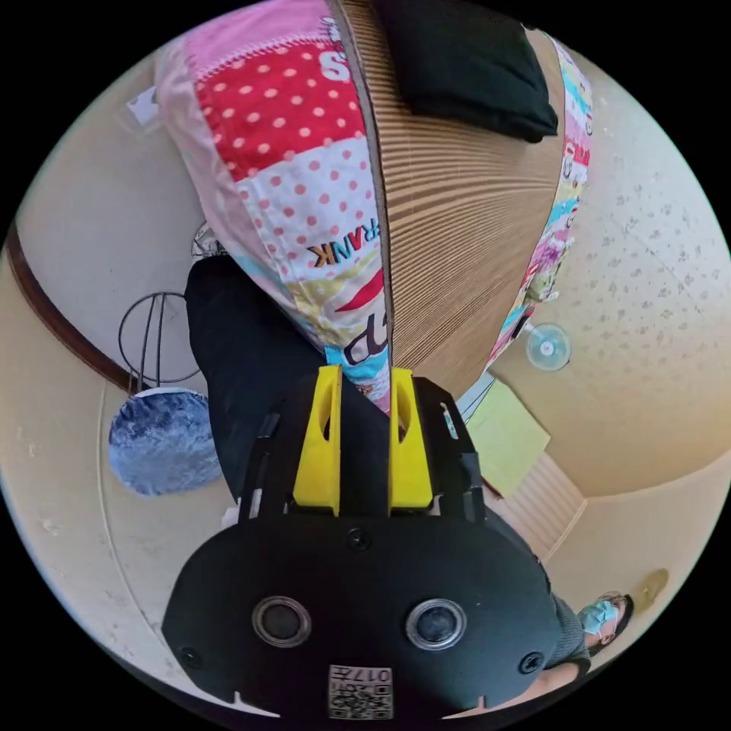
[request] How far is point 374,378 from me, looking through this camera? Tell me briefly.
[reply] Roughly 44.1 cm from the viewpoint.
[request] Using depth, how far is the woven mat at pixel 458,228 from point 442,234? Tell me briefly.
[reply] Somewhere around 5.2 cm.
[request] How do the woven mat at pixel 458,228 and point 531,448 compare, which is closer to the camera? Tell me briefly.
[reply] The woven mat at pixel 458,228 is closer.
[request] What's the length of the vector from point 380,384 to point 531,448? Tell me briefly.
[reply] The distance is about 266.4 cm.
